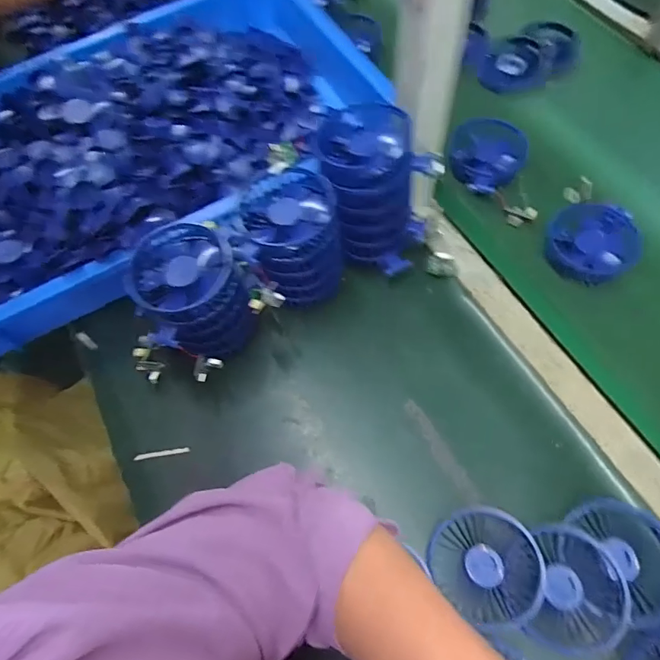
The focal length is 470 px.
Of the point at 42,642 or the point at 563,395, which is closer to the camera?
the point at 42,642

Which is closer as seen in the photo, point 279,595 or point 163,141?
point 279,595

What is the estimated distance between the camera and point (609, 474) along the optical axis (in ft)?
1.330

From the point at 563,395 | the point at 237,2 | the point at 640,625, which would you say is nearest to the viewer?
the point at 640,625

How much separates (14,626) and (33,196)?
467 mm

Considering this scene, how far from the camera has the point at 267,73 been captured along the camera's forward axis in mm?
611

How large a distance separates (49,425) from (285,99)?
84.4 centimetres

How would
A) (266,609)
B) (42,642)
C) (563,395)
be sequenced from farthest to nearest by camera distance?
1. (563,395)
2. (266,609)
3. (42,642)

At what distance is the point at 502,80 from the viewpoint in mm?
634

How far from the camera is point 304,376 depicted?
49.3cm

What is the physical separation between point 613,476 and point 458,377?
0.151m

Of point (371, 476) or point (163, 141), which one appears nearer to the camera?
point (371, 476)

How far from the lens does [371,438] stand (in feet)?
1.545

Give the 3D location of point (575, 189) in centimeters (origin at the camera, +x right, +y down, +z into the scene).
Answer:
(28.6, -16.3, 56.0)

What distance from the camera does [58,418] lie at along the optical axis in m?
1.020

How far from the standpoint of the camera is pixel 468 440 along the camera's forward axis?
0.445 m

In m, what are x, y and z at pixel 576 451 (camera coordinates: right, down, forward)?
(0.215, 0.106, 0.416)

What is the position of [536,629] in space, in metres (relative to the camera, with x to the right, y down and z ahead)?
(0.163, 0.237, 0.376)

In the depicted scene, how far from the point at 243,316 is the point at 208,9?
0.462 metres

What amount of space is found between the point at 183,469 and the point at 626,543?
1.286 ft

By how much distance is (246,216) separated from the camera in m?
0.435

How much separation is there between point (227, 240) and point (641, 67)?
24.06 inches

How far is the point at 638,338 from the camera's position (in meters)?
0.488
